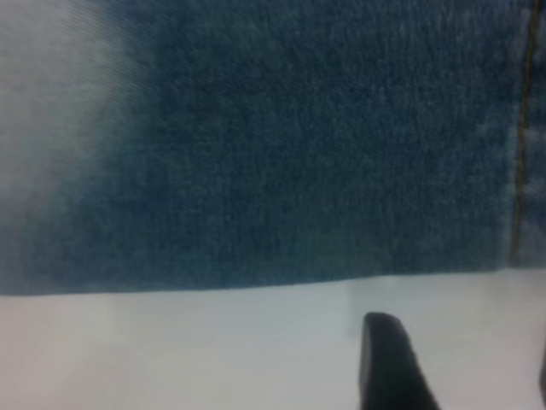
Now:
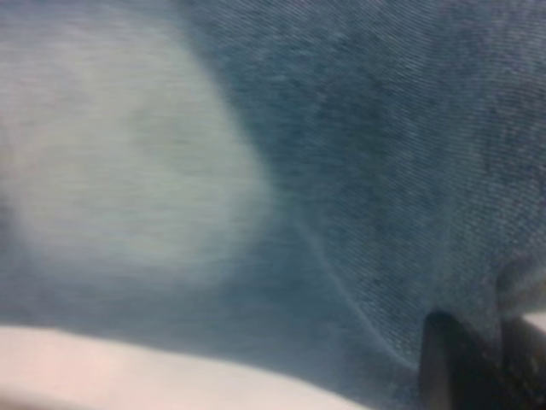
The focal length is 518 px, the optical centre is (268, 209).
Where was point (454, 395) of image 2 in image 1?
on the gripper
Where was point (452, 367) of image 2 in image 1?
on the gripper
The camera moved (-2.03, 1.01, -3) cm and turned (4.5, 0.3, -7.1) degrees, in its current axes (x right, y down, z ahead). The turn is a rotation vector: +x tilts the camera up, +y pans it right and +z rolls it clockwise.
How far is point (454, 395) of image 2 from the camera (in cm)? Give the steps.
Match in image 1: it moves with the camera, so can't triangulate
Estimated depth ≈ 9.1 cm
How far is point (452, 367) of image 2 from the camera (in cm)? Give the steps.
Match in image 1: it moves with the camera, so can't triangulate
Estimated depth ≈ 10.0 cm
